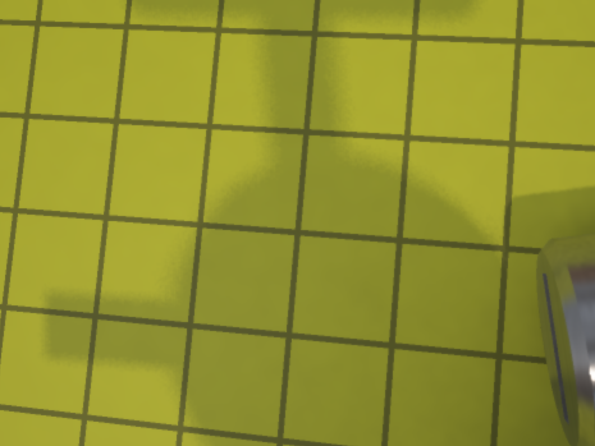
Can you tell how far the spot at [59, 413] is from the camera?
16.2 centimeters, roughly.

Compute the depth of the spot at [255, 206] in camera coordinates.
I'd say 15.5 centimeters.

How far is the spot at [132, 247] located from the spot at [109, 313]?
Just about 1.5 centimeters.

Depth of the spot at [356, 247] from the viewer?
Around 15.0 centimeters.

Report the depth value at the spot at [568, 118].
It's about 14.2 centimeters away.

